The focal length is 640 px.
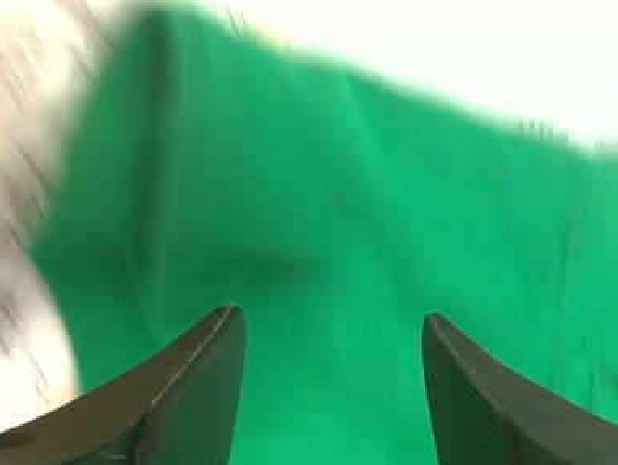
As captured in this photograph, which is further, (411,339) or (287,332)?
(411,339)

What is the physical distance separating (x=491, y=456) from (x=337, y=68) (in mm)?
113

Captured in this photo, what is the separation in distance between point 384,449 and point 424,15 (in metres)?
0.141

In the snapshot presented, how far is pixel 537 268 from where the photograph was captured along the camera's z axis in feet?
0.701

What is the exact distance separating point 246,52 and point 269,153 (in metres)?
0.025

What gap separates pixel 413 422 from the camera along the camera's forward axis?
21.8 centimetres

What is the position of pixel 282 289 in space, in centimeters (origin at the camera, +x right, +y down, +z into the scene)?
(-0.7, 1.6, 17.6)

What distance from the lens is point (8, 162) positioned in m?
0.143

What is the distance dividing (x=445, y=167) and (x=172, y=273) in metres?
0.084

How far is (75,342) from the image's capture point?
16.2cm

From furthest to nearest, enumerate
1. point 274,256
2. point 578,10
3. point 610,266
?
point 610,266 → point 578,10 → point 274,256

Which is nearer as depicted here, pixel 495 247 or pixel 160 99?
pixel 160 99

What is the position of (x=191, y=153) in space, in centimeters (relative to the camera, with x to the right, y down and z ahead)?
(-2.8, -1.9, 15.4)

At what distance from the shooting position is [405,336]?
0.659ft

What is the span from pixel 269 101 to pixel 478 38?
69 mm

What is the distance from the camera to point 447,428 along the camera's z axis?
0.113 m

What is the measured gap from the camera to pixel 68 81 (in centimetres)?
14.3

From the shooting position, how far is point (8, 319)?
0.155 metres

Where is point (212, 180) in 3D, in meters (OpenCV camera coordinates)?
(-0.023, -0.012, 0.156)

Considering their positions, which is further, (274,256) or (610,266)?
(610,266)

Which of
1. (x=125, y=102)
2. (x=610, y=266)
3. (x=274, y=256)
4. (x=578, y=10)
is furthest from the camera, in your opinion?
(x=610, y=266)

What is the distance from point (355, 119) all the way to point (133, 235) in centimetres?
6.5

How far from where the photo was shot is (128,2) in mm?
142
